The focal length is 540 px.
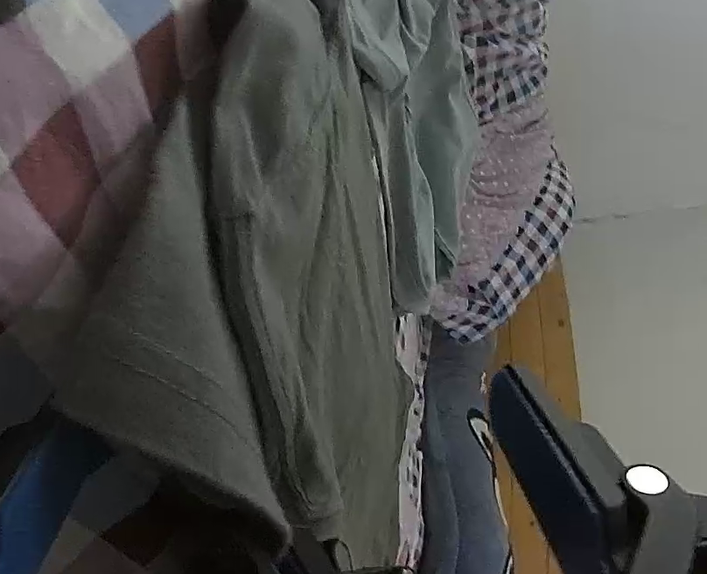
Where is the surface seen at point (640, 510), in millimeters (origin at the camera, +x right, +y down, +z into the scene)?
(46, 36, 72)

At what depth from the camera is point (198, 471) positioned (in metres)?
0.100

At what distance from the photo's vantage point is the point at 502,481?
1.271 meters

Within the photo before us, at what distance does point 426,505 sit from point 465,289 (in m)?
0.424

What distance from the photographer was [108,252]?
12.5 centimetres

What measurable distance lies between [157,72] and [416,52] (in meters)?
0.586

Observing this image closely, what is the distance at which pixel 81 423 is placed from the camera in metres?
0.092

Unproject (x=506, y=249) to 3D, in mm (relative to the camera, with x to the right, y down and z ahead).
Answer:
(315, -71, 1079)

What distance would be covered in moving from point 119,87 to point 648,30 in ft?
5.315

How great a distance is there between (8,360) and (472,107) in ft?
2.972

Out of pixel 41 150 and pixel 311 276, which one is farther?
pixel 311 276

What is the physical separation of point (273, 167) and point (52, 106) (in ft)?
0.321

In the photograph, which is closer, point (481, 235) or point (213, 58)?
point (213, 58)

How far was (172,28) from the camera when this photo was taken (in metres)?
0.139

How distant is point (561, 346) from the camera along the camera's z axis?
4.895 ft

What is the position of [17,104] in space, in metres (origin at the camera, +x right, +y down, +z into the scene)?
(-0.069, -0.036, 0.091)

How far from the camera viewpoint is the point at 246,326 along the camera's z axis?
0.171 metres

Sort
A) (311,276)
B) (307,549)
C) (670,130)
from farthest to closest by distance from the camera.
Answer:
(670,130) > (311,276) > (307,549)

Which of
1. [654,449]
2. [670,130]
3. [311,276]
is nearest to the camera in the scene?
[311,276]

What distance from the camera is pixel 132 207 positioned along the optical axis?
0.133 metres

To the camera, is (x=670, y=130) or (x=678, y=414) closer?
(x=678, y=414)

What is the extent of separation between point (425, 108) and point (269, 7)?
67.9 cm

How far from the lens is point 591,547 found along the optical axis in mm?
73
